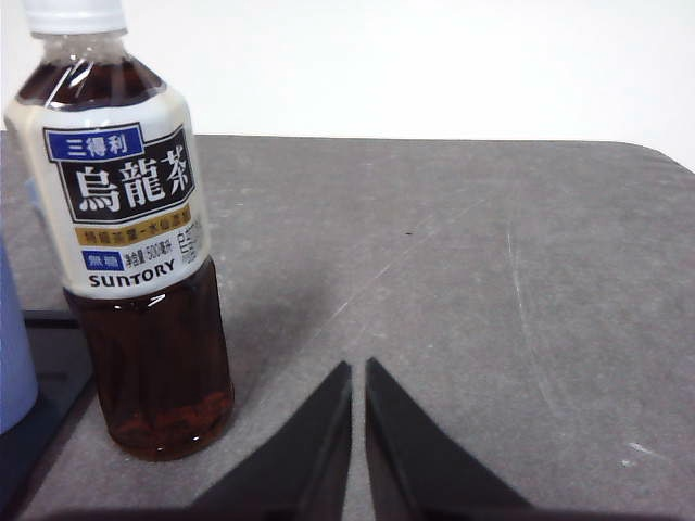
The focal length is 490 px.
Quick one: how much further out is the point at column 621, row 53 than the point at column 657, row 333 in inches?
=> 11.5
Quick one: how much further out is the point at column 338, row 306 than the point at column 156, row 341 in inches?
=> 5.7
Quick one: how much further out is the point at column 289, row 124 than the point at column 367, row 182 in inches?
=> 5.1
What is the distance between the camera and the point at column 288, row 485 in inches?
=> 2.8
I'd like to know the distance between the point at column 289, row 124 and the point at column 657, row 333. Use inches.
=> 20.5
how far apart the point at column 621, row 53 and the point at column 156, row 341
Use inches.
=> 26.3
